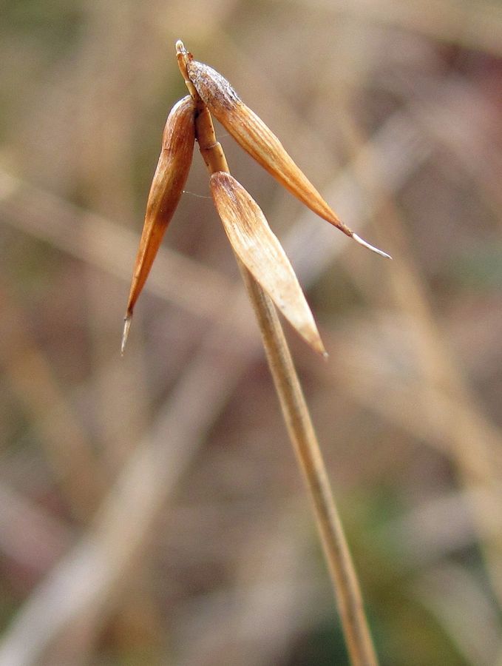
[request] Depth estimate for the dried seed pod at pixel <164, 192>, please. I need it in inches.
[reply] 1 inch
